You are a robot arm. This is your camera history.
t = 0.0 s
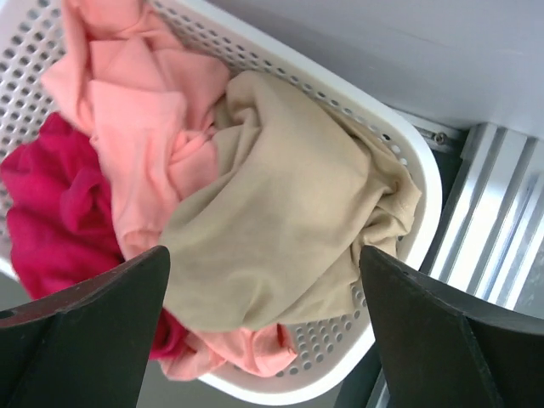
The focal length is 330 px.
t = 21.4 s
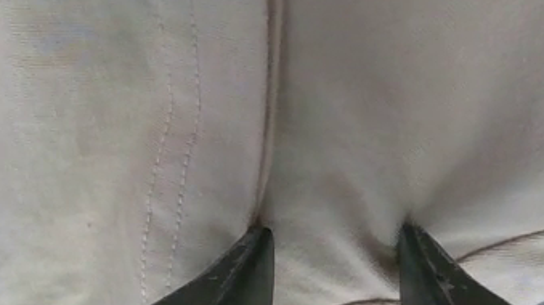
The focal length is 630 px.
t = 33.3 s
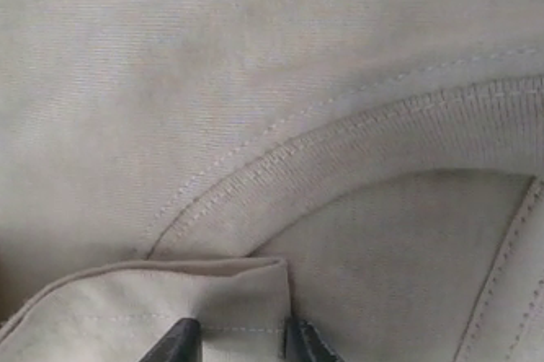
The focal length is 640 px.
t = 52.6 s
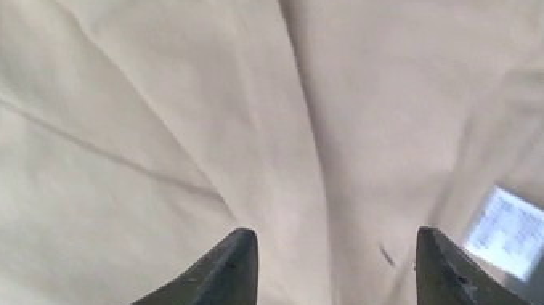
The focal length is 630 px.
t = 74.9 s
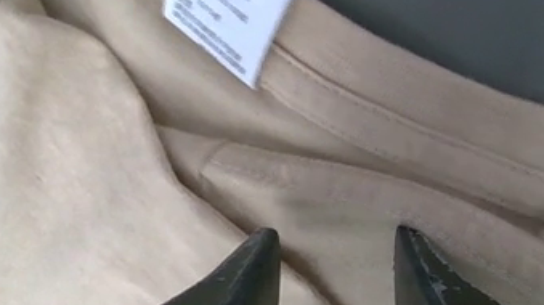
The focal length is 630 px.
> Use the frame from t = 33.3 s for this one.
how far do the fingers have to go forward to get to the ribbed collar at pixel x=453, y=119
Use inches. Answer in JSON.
{"value_in": 0.5}
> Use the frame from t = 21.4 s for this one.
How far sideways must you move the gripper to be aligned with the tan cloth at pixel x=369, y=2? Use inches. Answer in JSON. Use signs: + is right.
{"right_in": 0.3}
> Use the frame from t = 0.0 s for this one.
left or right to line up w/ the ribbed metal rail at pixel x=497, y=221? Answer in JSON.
{"value": "right"}
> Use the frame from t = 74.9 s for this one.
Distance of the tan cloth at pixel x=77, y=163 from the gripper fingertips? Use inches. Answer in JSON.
{"value_in": 3.0}
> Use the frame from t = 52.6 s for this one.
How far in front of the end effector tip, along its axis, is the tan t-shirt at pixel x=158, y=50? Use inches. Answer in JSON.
{"value_in": 4.3}
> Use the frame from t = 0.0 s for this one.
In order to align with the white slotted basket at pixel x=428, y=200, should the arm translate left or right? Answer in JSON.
{"value": "right"}
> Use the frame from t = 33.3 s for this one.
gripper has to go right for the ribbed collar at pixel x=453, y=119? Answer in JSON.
{"value": true}
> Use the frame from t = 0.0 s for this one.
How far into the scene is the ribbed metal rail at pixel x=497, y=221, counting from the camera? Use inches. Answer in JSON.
{"value_in": 12.5}
